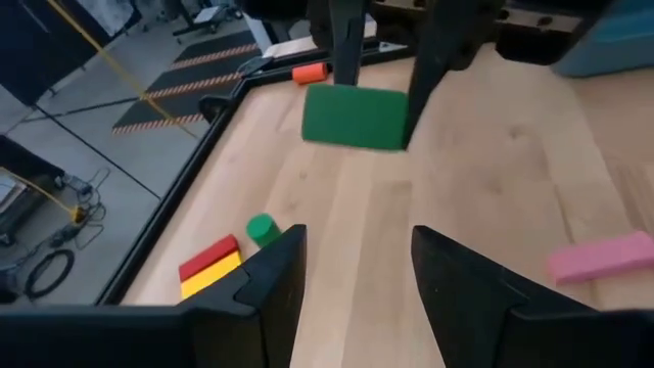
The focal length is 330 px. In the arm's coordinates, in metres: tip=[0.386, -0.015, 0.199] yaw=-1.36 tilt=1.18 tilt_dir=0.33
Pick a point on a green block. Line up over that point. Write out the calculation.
Green block: at (262, 229)
Going straight down, the gripper lands: below the picture
Gap right in the picture: about -0.124 m
Gap up in the picture: about 0.145 m
Picture right, in the arm's axes = (cos(yaw), sin(yaw)) = (cos(-1.36), sin(-1.36)) = (0.209, -0.978)
Picture up, in the arm's axes = (-sin(yaw), cos(yaw)) = (0.978, 0.209)
Move = gap right * picture right + gap up * picture up = -0.124 * (0.209, -0.978) + 0.145 * (0.978, 0.209) = (0.116, 0.152) m
Target = tip + move = (0.386, -0.015) + (0.116, 0.152) = (0.502, 0.137) m
Distance to move = sqrt(0.116^2 + 0.152^2) = 0.191 m
Lined up already (within 0.02 m)? 0.191 >= 0.02, so no
